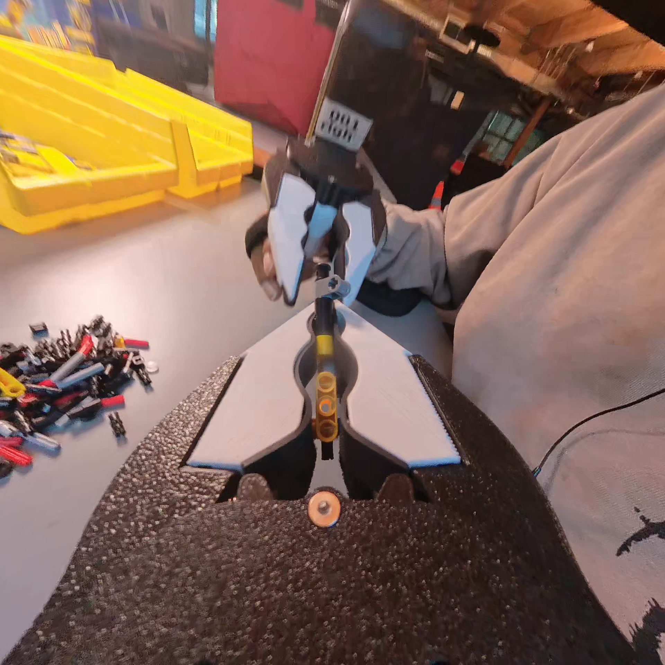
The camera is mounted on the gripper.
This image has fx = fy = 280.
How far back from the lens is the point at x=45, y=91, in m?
0.364 m

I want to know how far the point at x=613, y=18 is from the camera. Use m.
3.501 m

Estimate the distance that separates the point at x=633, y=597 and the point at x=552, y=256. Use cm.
22.7 cm

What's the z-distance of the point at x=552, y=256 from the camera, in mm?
239 mm

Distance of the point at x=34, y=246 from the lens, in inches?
10.1 in

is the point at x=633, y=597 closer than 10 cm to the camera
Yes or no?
no

